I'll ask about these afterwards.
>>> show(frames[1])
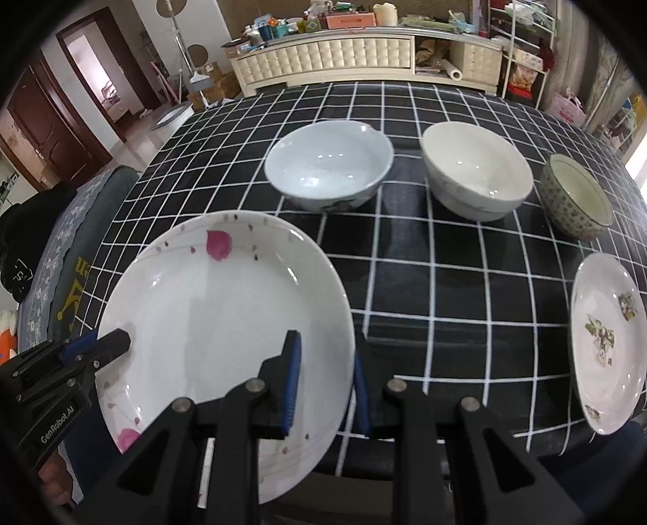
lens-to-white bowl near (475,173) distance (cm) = 21
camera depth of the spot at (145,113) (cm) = 220
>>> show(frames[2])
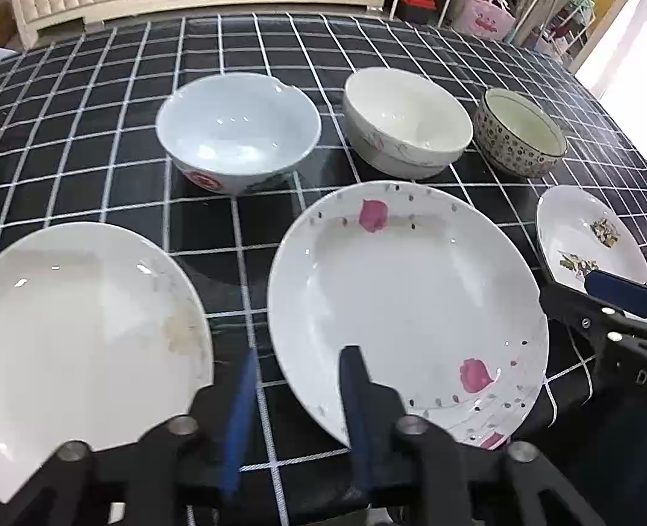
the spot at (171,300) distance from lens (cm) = 20
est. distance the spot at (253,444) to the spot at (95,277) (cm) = 14
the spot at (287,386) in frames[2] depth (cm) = 21
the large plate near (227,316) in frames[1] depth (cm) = 16
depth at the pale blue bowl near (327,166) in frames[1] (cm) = 24
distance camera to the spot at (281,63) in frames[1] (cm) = 112
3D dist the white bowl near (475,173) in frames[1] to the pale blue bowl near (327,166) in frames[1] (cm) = 16
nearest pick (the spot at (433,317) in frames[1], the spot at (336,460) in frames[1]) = spot at (336,460) in frames[1]
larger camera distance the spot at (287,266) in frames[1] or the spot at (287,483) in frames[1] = spot at (287,266) in frames[1]
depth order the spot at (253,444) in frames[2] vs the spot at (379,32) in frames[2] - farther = spot at (379,32) in frames[2]
